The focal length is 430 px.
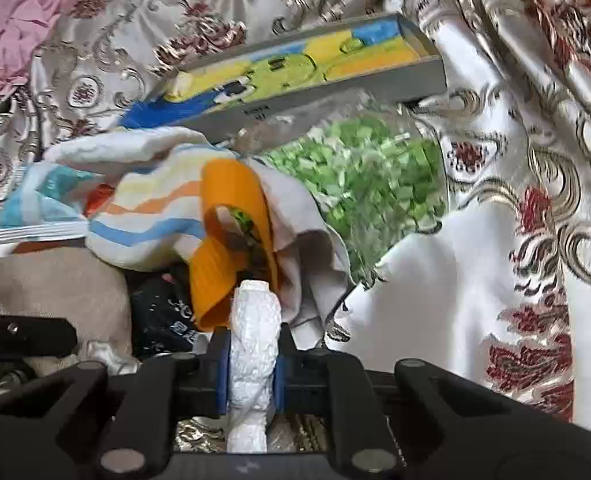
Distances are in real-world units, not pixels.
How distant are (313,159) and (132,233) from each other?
12.6 cm

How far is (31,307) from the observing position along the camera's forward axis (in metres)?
0.21

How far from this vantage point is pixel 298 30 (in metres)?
0.58

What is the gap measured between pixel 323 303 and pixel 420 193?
90 millimetres

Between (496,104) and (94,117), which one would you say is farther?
(94,117)

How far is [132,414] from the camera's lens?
0.218ft

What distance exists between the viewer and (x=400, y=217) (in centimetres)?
24.5

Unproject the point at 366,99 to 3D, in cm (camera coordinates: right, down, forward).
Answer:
(5.7, -10.7, 31.5)

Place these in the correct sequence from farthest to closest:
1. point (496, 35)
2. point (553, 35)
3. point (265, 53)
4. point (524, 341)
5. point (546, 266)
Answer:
point (265, 53) > point (496, 35) > point (553, 35) > point (546, 266) > point (524, 341)

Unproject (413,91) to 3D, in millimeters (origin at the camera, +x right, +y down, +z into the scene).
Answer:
(113, -137, 375)

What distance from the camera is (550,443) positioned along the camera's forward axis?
5.5 centimetres

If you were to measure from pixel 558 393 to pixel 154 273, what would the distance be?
236 millimetres

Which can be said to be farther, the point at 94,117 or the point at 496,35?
the point at 94,117

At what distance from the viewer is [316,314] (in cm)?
23.4

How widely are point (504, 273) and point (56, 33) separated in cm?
84.7

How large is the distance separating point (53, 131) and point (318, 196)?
0.47 meters

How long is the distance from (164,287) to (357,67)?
1.207ft

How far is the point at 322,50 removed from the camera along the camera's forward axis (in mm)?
560

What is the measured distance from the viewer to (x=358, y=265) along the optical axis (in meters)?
0.23

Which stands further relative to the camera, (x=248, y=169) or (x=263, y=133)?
(x=263, y=133)

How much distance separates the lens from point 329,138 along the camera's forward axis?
0.29m

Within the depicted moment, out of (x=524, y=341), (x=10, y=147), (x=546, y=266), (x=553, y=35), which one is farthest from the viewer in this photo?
(x=10, y=147)

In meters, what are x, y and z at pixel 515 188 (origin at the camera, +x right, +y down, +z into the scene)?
(0.138, -0.031, 0.241)
